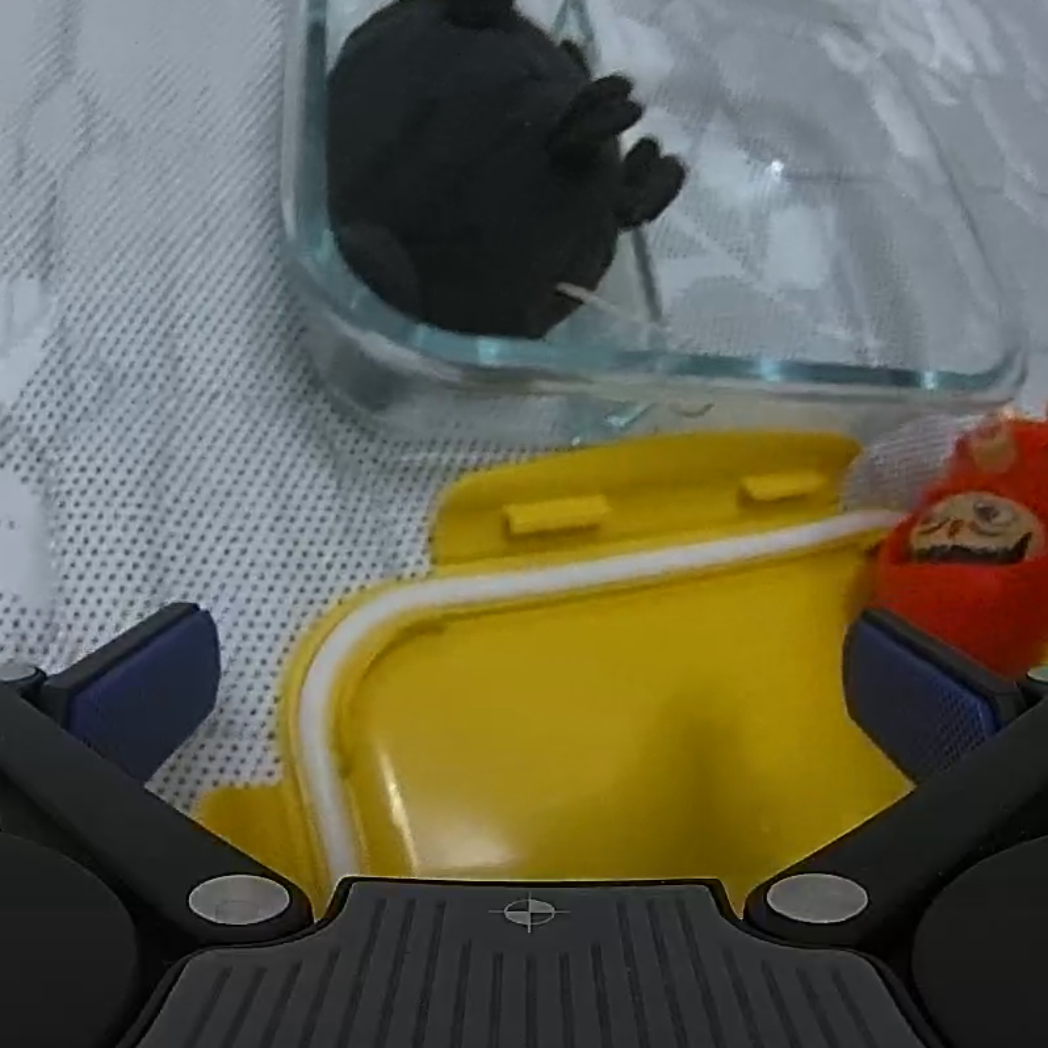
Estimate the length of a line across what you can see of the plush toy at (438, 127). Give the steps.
Real size: about 7.8 cm
Endpoints: (345, 40), (601, 279)
Apparent size = sqrt((601 - 345)^2 + (279 - 40)^2) = 350 px
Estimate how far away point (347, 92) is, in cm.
20.4
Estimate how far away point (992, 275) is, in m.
0.33
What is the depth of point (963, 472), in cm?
23.7
